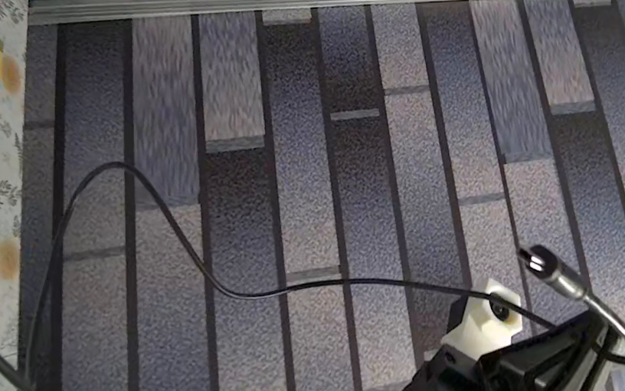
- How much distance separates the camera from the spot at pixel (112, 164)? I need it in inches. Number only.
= 29.3
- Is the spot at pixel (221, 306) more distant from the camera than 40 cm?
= Yes
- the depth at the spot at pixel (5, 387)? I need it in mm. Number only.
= 603
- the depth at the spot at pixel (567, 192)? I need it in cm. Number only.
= 73.0
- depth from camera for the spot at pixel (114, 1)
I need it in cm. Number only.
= 75.4
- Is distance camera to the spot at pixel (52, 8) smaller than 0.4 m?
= No
